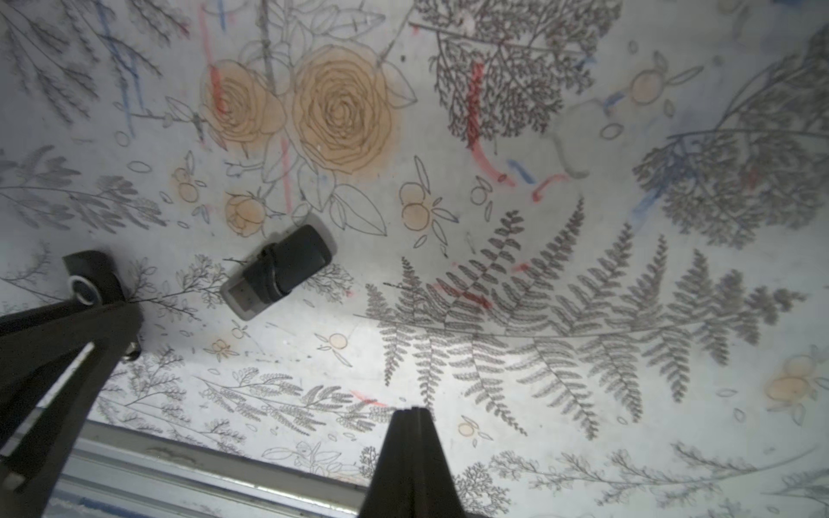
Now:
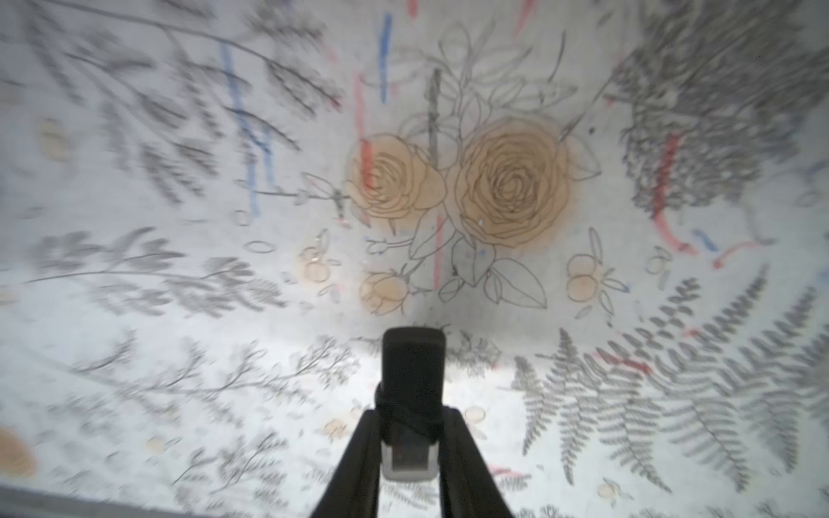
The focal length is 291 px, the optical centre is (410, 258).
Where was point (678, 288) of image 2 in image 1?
[502, 220]
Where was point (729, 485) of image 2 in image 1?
[580, 431]
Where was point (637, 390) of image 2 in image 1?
[480, 325]
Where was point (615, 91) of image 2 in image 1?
[419, 19]
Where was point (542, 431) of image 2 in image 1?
[399, 362]
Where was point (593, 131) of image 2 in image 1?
[404, 59]
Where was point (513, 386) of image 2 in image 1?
[368, 314]
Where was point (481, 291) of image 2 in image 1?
[327, 216]
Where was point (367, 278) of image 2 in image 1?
[229, 199]
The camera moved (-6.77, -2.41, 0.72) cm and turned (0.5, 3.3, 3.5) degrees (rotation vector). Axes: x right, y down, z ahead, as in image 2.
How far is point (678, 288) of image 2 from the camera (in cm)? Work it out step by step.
In image 1: (502, 220)
Lens distortion: small
With the camera's turn undone = (502, 220) rotated by (-0.5, -3.3, -3.5) degrees = (481, 218)
Parallax in x = 481 − 678 = -197 px
Pixels from centre = 481 − 410 = 71 px
Depth = (focal length × move right − pixels from centre × move ahead) / parallax = (291 × (-6.77) − 71 × 0.72) / (-197) = (-1970.07 − 51.12) / (-197) = -2021.19 / (-197) = 10.3 cm
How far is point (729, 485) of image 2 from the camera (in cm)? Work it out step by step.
In image 1: (580, 431)
Lens distortion: small, but non-square pixels can throw off triangulation
Depth by eye ≈ 12.9 cm
